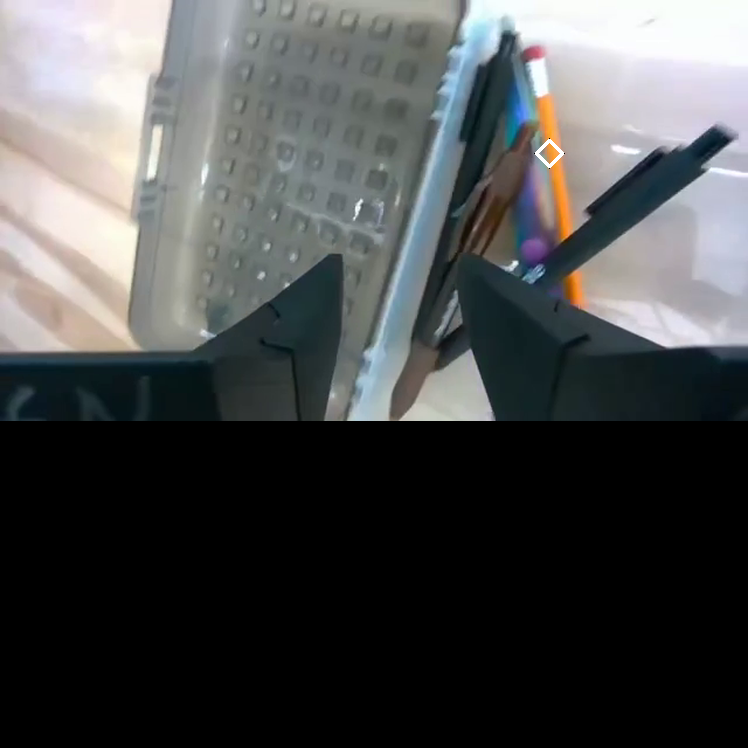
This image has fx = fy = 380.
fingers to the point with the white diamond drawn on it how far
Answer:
About 3.2 inches
